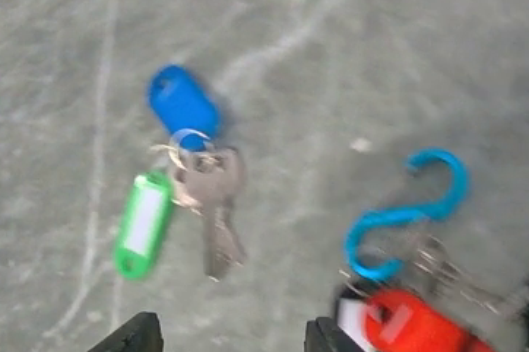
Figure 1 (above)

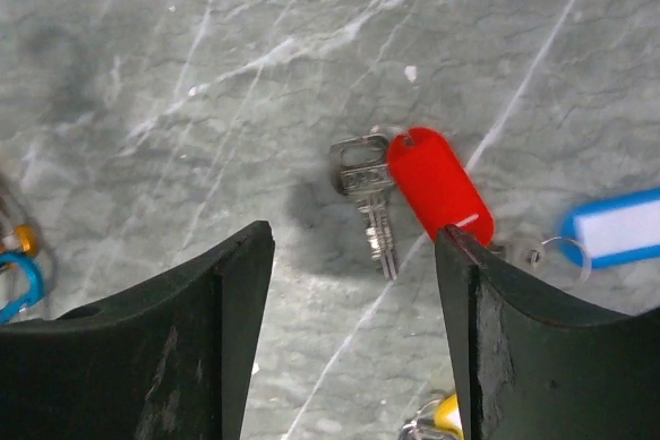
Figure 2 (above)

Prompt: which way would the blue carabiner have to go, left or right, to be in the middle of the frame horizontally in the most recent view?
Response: Right.

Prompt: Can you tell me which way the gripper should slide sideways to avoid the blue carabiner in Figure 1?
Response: Left.

